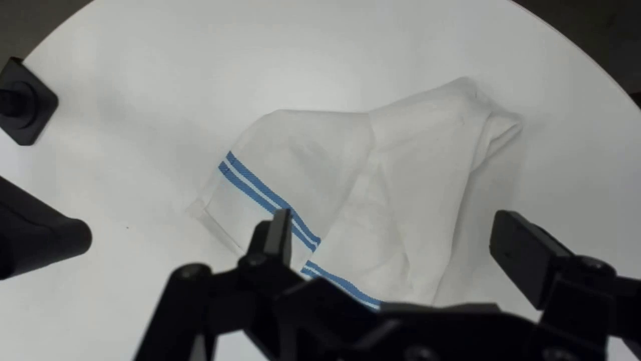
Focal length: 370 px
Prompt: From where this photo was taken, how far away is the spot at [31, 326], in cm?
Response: 47.3 centimetres.

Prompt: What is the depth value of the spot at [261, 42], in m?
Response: 0.395 metres.

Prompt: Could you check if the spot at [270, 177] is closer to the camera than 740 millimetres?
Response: Yes.

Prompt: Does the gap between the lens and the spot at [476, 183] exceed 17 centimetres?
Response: Yes.

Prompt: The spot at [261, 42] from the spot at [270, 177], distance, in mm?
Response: 147 millimetres.

